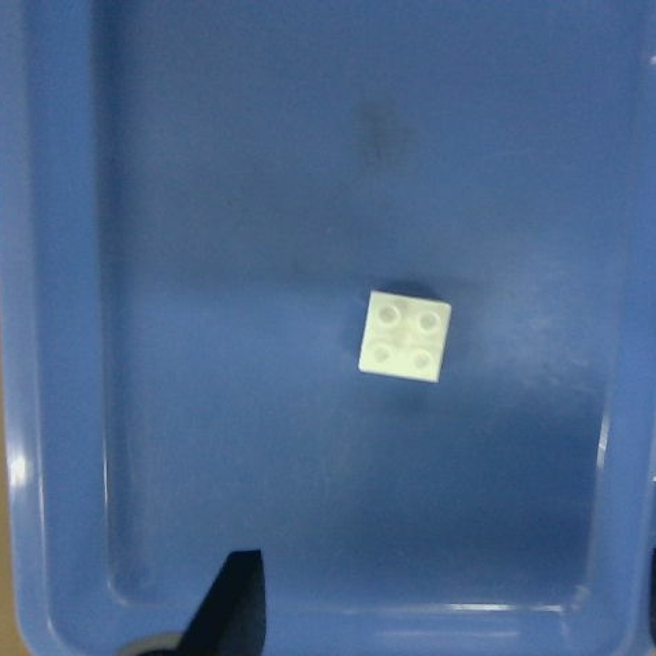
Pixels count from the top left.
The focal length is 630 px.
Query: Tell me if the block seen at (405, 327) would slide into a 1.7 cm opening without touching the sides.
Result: no
